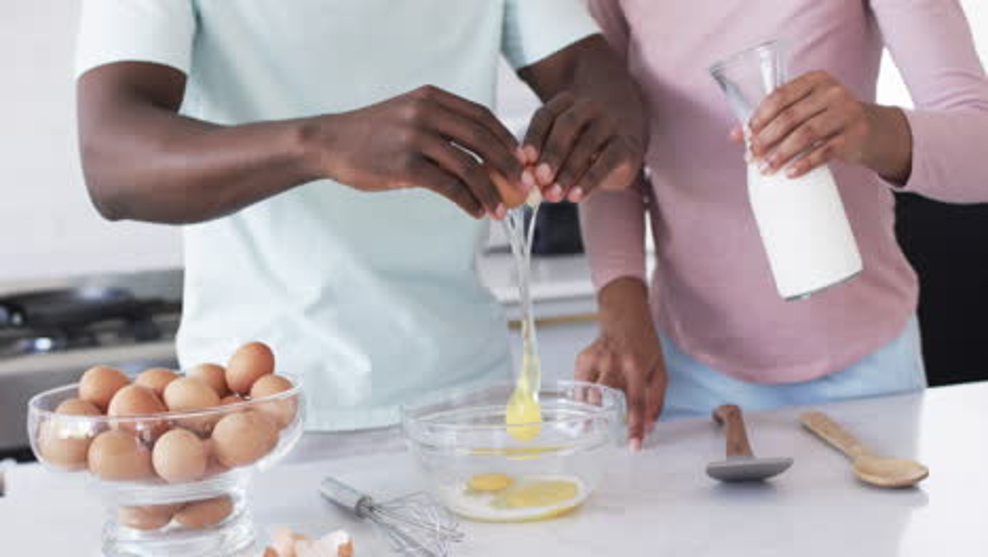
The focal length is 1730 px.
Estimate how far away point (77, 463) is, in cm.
147.5
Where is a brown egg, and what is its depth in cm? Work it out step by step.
Position in the image: (66, 435)
Edge pixels: (58, 467), (79, 399)
Apparent span = √((79 - 58)² + (467 - 399)²) = 71 px
True span ≈ 6.1 cm
Depth = focal length · true span / apparent span = 1730 · 6.1 / 71 = 148.6 cm
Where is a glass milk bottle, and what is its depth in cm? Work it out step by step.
Position in the image: (786, 199)
Edge pixels: (742, 53), (824, 287)
Apparent span = √((824 - 742)² + (287 - 53)²) = 248 px
True span ≈ 23.7 cm
Depth = focal length · true span / apparent span = 1730 · 23.7 / 248 = 165.3 cm
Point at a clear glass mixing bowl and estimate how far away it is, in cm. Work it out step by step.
Position in the image: (507, 461)
Edge pixels: (416, 456), (621, 437)
Apparent span = √((621 - 416)² + (456 - 437)²) = 206 px
True span ≈ 18.9 cm
Depth = focal length · true span / apparent span = 1730 · 18.9 / 206 = 158.7 cm
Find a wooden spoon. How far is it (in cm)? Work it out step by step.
Position in the image: (864, 456)
Edge pixels: (801, 416), (915, 484)
Apparent span = √((915 - 801)² + (484 - 416)²) = 133 px
True span ≈ 12.4 cm
Depth = focal length · true span / apparent span = 1730 · 12.4 / 133 = 161.3 cm
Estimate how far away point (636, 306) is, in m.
1.99
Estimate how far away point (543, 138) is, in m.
1.68
